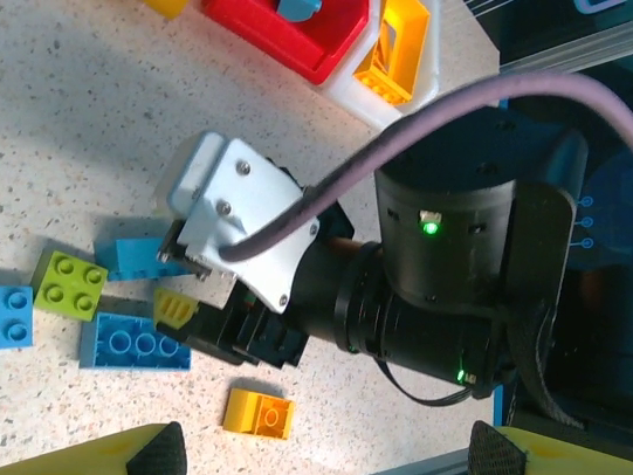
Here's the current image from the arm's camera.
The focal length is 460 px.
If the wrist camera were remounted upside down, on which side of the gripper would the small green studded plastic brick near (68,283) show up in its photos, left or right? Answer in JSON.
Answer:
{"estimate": "right"}
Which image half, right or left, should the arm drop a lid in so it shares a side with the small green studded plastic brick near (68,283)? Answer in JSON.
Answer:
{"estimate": "left"}
